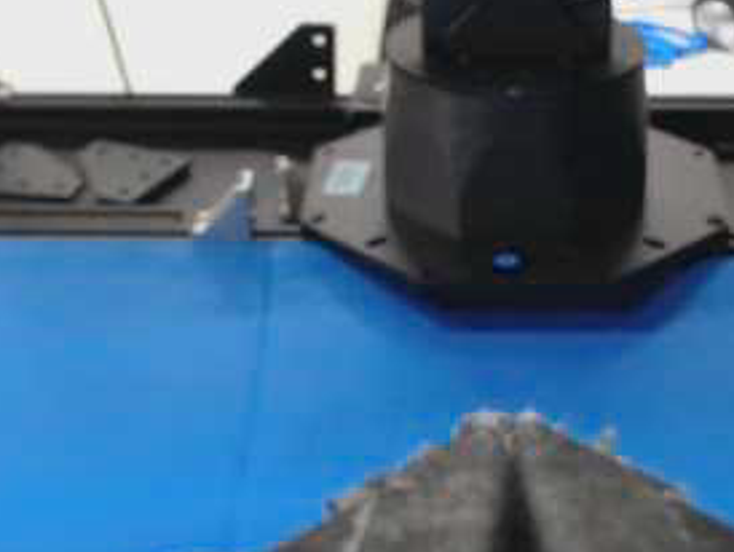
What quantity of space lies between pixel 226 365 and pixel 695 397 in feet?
0.631

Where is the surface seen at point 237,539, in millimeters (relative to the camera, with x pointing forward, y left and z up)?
(616, 46, -93)

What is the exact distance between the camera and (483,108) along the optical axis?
2.418 ft

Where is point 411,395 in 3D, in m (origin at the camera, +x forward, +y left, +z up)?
(0.697, -0.018, -0.048)

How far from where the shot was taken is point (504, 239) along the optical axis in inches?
30.21

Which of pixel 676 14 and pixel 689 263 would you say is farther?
pixel 676 14

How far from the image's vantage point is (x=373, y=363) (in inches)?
28.40

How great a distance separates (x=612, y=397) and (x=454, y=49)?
162 millimetres

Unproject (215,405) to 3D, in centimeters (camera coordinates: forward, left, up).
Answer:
(69.5, 6.0, -5.2)

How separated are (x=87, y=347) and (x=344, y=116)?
0.237 metres

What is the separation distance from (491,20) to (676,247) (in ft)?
0.439

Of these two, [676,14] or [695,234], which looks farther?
[676,14]

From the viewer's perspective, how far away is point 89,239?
83.0 cm

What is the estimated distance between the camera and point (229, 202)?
82.0cm

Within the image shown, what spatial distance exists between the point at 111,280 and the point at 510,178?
0.186 m

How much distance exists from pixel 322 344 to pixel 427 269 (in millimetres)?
60

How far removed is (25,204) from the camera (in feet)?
2.857

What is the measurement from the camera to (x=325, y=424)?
68.0 cm

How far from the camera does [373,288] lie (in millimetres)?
779

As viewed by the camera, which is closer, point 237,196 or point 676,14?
point 237,196

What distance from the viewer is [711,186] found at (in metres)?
0.826
